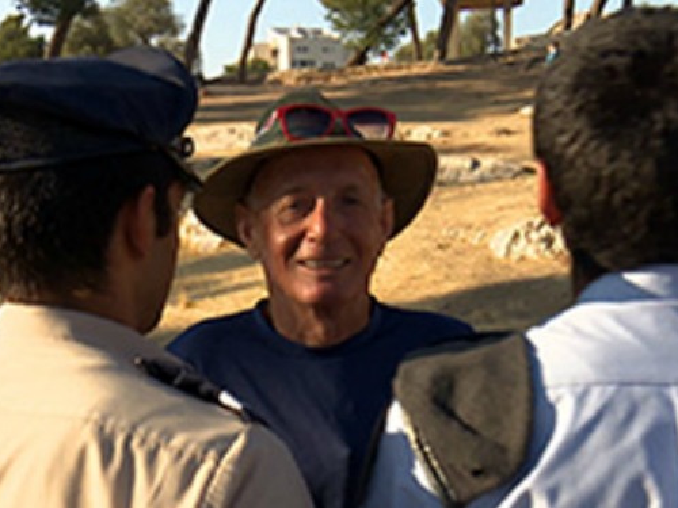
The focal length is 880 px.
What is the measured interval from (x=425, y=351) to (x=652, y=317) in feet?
1.06

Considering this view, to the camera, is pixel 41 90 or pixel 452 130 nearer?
pixel 41 90

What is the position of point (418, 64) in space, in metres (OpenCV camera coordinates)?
(2.53, -6.06, 28.04)

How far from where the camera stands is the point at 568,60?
1.23 m

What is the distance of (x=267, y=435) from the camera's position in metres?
1.19

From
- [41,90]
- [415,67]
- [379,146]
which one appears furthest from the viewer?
[415,67]

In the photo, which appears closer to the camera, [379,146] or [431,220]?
[379,146]

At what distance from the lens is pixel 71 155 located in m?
1.29

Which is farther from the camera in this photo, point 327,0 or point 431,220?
point 327,0

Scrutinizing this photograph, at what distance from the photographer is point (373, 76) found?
86.2ft

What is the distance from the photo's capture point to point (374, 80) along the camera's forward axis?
82.3 ft

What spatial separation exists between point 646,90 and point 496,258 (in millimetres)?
6990

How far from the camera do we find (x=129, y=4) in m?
45.9

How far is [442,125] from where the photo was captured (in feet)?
54.3

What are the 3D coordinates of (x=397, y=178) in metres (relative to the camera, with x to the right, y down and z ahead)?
(0.17, -0.22, 2.49)

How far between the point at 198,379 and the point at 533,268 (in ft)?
21.7

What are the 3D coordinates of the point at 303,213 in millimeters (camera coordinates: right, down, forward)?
(-92, -105, 2261)

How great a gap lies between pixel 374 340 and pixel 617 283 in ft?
3.47

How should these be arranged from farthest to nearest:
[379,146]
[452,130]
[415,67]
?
[415,67], [452,130], [379,146]

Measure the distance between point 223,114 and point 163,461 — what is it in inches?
810

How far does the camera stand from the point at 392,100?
70.7 feet

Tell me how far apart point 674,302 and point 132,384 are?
0.74 metres

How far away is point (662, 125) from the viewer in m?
1.14
